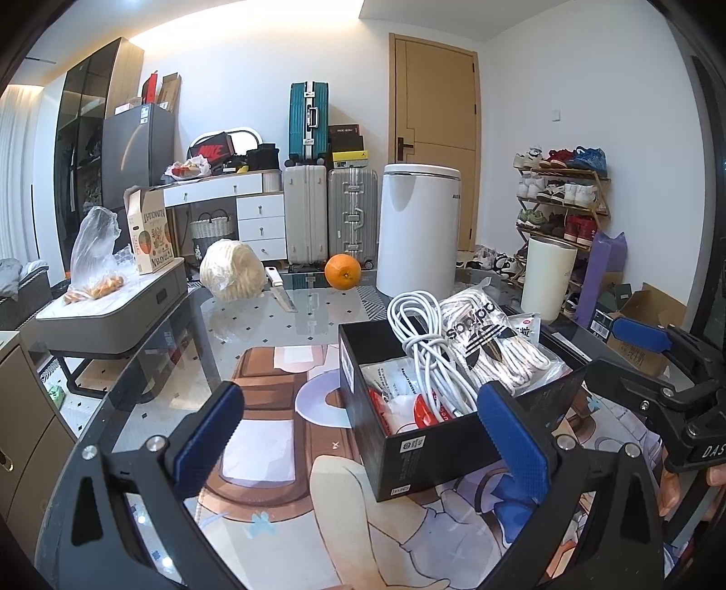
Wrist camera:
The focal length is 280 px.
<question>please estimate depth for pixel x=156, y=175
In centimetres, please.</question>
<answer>153.3</answer>
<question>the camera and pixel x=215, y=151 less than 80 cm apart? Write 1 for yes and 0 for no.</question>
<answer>0</answer>
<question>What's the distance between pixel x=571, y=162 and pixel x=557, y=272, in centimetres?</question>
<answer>135.4</answer>
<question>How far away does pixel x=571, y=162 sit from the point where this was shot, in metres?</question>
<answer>1.072</answer>
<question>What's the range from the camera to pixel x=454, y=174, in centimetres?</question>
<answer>39.3</answer>
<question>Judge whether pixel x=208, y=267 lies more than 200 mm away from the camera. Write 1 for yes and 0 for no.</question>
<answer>1</answer>
